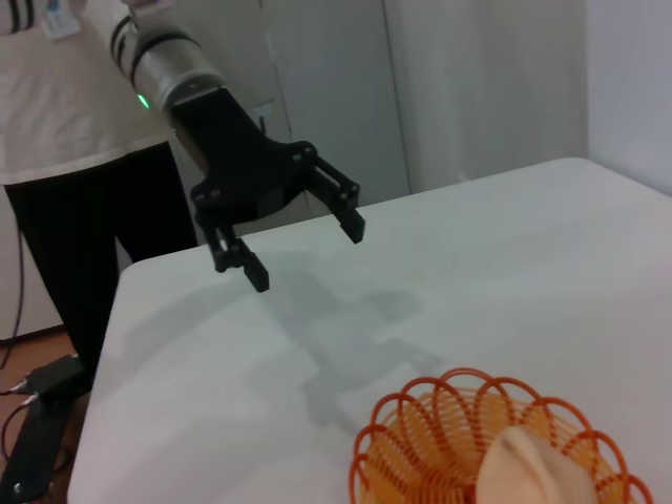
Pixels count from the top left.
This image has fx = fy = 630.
Q: For this image, is the point at (x=413, y=139) less than 3 m away from the camera? Return JSON.
A: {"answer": true}
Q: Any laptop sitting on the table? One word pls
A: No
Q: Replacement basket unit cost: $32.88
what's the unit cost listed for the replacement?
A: $32.88 per unit
Q: Where along the depth axis is the point at (x=534, y=146), counting from the camera? I need it in meters. Return JSON.
A: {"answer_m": 0.984}
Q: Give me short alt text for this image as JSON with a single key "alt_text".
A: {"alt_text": "A black robot gripper reaching over a white table, with an orange woven basket in the foreground"}
Q: Which of the point at (x=637, y=469) and the point at (x=508, y=265) is at the greater distance from the camera? Return JSON.
A: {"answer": "point at (x=508, y=265)"}
Q: What depth does the camera see the basket at (x=420, y=440) at? I need it in meters. Return JSON.
A: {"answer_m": 0.364}
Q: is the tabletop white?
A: Yes, the tabletop is white.
